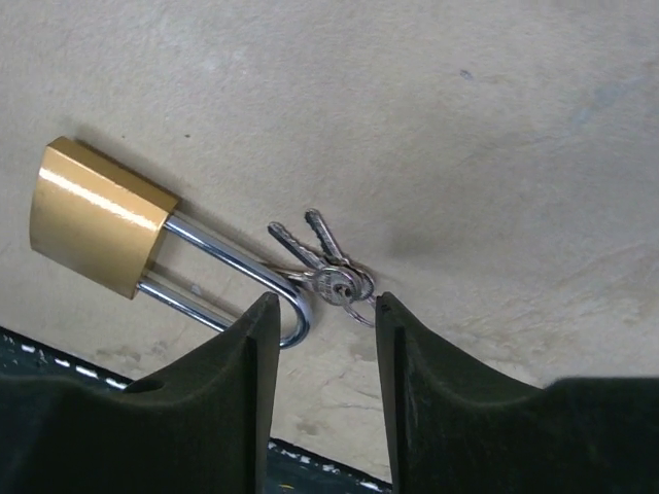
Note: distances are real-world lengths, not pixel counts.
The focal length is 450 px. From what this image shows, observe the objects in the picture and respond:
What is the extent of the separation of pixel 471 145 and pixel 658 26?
0.167 feet

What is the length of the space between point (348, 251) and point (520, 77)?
8.0cm

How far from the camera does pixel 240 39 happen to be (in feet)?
0.421

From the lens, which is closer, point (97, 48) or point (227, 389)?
point (227, 389)

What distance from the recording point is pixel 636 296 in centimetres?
15.2

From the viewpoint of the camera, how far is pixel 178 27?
0.130 meters

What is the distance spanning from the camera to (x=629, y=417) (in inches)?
1.27

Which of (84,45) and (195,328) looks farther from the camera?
(195,328)

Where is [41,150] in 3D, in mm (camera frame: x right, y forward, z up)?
(-108, 168, 36)

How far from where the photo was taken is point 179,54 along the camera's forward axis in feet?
0.441

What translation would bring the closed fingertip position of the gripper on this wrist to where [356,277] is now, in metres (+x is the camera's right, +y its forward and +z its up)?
(0.011, 0.020, 0.006)

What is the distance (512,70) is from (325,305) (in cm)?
11.0

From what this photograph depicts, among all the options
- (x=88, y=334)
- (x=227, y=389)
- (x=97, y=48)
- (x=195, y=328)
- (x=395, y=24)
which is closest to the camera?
(x=227, y=389)

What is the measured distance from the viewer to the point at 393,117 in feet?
0.435

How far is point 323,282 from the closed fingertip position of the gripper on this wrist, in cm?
2.7

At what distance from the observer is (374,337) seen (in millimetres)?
192

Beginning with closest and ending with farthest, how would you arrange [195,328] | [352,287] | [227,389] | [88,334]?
1. [227,389]
2. [352,287]
3. [195,328]
4. [88,334]

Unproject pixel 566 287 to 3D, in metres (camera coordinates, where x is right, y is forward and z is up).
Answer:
(0.084, 0.156, -0.014)

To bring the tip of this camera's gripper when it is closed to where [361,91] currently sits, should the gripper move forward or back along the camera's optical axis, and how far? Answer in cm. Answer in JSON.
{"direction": "back", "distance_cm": 1.9}

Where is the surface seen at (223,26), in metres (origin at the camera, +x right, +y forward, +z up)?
(-0.030, 0.127, 0.062)

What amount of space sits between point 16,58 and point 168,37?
5.7 centimetres

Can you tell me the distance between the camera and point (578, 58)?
11.3 cm

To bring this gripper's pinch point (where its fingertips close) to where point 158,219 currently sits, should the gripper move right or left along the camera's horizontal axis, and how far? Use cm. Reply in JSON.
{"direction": "left", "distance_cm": 6.0}

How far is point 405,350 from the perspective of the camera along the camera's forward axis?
9.4 centimetres

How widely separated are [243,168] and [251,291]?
5.9 cm

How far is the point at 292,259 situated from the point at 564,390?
0.144 metres

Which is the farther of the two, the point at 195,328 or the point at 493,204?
the point at 195,328
